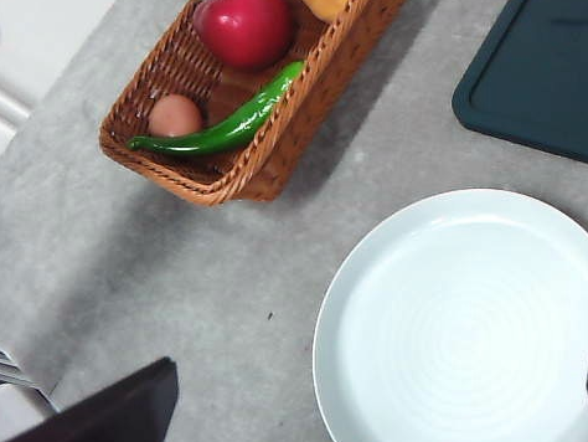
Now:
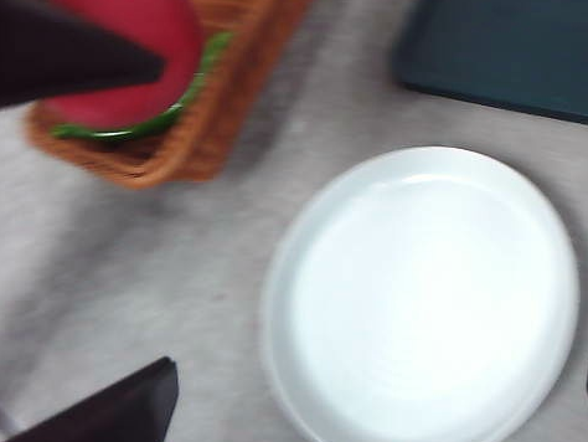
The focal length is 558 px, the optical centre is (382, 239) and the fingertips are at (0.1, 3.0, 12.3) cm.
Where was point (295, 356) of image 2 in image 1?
[341, 383]
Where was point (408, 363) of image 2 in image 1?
[454, 403]
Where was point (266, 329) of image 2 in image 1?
[314, 353]
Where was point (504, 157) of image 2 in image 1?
[563, 205]
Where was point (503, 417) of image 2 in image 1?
out of view
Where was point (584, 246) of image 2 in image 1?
out of view
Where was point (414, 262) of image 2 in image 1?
[465, 301]
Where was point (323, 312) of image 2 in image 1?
[371, 342]
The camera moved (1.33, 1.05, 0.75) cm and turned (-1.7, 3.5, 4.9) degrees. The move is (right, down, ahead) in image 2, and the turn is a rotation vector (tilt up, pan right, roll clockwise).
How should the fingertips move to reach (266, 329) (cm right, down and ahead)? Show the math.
Same point in image 1: (314, 353)
Lens distortion: small
Without the rotation = (314, 353) rotated by (1.7, -3.5, -4.9) degrees = (289, 344)
Disparity in x = 289 - 266 = 23 px
Pixels from centre = 289 - 382 = -93 px
Depth = (focal length * move right - pixels from centre * move ahead) / disparity = (558 * 1.33 - (-93) * 0.75) / 23 = (742.14 - (-69.75)) / 23 = 811.89 / 23 = 35.3 cm
Right of the camera = (x - centre x) * depth / focal length = (266 - 382) * 35.3 / 558 = -7.3 cm
Down from the camera = (y - centre y) * depth / focal length = (329 - 239) * 35.3 / 558 = 5.7 cm
From the fingertips = (right, down, depth) - fingertips = (-7.3, 5.7, 35.3) - (0.1, 3.0, 12.3) = (-7.4, 2.7, 23.0) cm
If I closed now, would that point be between the fingertips? no
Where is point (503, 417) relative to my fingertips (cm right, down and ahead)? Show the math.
Same point in image 1: out of view, so can't triangulate
Estimated depth ≈ 27.6 cm
Right of the camera = (x - centre x) * depth / focal length = (503 - 382) * 27.6 / 558 = 6.0 cm
Down from the camera = (y - centre y) * depth / focal length = (417 - 239) * 27.6 / 558 = 8.8 cm
From the fingertips = (right, down, depth) - fingertips = (6.0, 8.8, 27.6) - (0.1, 3.0, 12.3) = (5.9, 5.8, 15.3) cm
If I closed now, would that point be between the fingertips? no
